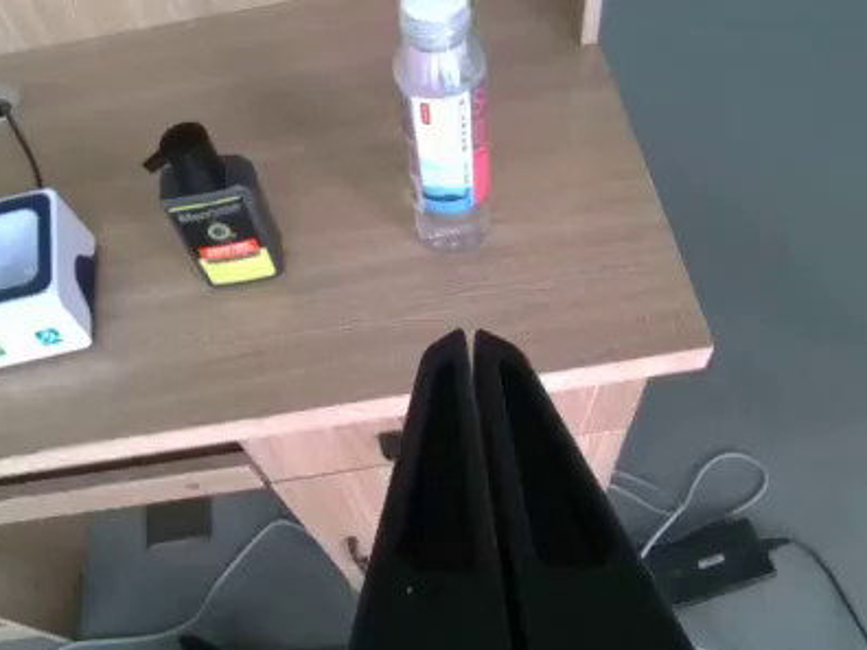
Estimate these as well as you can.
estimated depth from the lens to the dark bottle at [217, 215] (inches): 19.2
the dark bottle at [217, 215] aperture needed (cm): 6.7
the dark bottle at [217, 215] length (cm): 12.9
